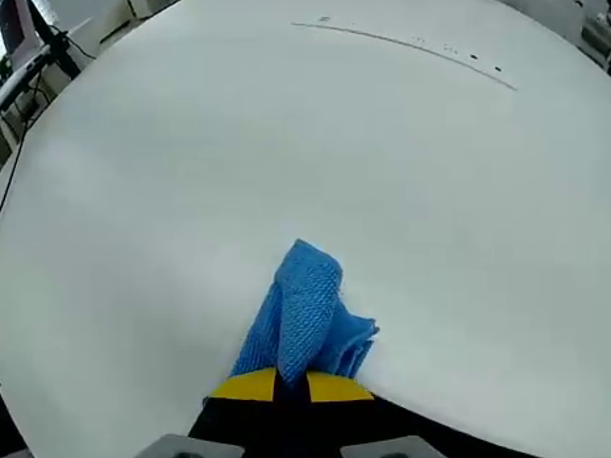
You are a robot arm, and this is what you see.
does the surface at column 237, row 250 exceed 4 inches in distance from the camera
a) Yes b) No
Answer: a
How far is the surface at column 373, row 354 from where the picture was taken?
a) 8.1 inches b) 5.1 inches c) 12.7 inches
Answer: b
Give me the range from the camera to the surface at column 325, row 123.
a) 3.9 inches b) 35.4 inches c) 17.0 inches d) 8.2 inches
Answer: d
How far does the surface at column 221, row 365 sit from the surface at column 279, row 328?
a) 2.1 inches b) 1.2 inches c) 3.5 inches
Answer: a
